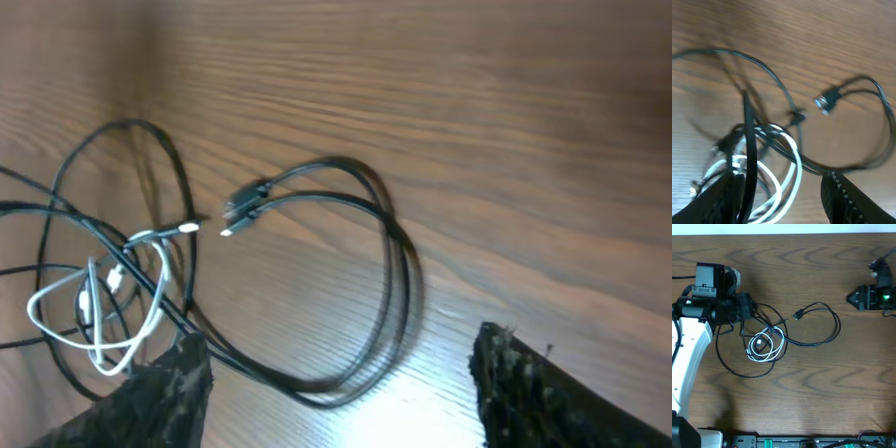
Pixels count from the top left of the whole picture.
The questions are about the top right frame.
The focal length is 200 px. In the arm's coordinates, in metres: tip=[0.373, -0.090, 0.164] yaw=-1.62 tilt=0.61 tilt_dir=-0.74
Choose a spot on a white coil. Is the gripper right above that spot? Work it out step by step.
White coil: at (791, 165)
Where the gripper would land: (726, 138)
Offset right in the picture ≈ 0.091 m
Offset up in the picture ≈ -0.042 m
Picture right, in the arm's axes = (cos(yaw), sin(yaw)) = (cos(-1.62), sin(-1.62)) = (-0.049, -0.999)
Picture up, in the arm's axes = (-sin(yaw), cos(yaw)) = (0.999, -0.049)
Move = offset right * picture right + offset up * picture up = 0.091 * (-0.049, -0.999) + (-0.042) * (0.999, -0.049) = (-0.046, -0.089) m
Target = tip + move = (0.373, -0.090) + (-0.046, -0.089) = (0.327, -0.179) m
Distance to move = sqrt((-0.046)^2 + (-0.089)^2) = 0.100 m
Lined up (within 0.02 m)? 0.100 >= 0.02, so no
